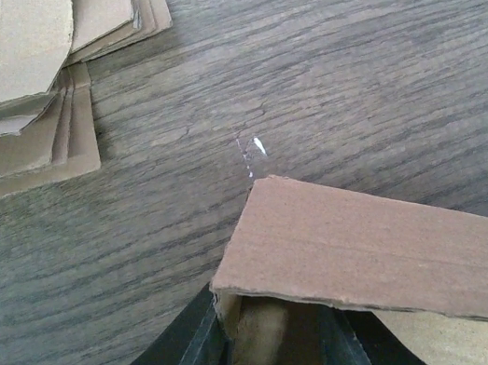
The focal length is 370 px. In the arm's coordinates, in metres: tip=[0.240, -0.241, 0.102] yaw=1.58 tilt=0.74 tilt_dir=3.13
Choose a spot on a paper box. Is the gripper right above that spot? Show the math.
Paper box: at (469, 289)
Going straight down, the gripper lands at: (275, 301)
Gap right in the picture ≈ 0.039 m
Gap up in the picture ≈ 0.003 m
Picture right, in the arm's axes = (cos(yaw), sin(yaw)) = (cos(1.58), sin(1.58)) = (-0.009, 1.000)
Picture up, in the arm's axes = (-sin(yaw), cos(yaw)) = (-1.000, -0.009)
Move = gap right * picture right + gap up * picture up = 0.039 * (-0.009, 1.000) + 0.003 * (-1.000, -0.009) = (-0.003, 0.039) m
New position = tip + move = (0.240, -0.241) + (-0.003, 0.039) = (0.237, -0.202) m
Distance to move = sqrt((-0.003)^2 + 0.039^2) = 0.039 m
Lined up (within 0.02 m)? 0.039 >= 0.02, so no
